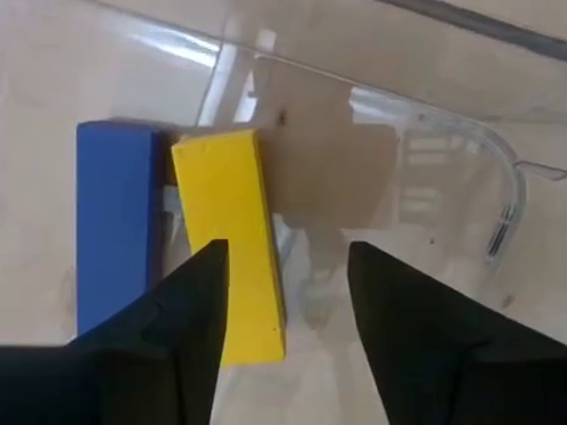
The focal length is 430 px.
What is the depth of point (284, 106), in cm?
13.3
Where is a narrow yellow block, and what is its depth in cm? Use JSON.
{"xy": [215, 160], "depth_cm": 12.1}
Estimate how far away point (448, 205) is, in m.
0.14
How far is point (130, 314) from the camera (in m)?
0.07
